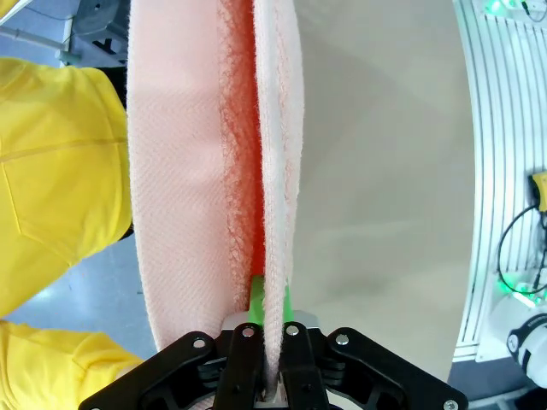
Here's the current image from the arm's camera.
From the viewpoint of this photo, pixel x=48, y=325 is one hundred eighty-five centimetres away.
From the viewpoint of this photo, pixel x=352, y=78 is forty-four centimetres away.
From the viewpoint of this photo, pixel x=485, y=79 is fifty-one centimetres away.
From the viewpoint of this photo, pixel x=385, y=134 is forty-four centimetres away.
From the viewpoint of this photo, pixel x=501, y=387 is one hundred thirty-nine centimetres away.
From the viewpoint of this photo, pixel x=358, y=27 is forty-two centimetres away.
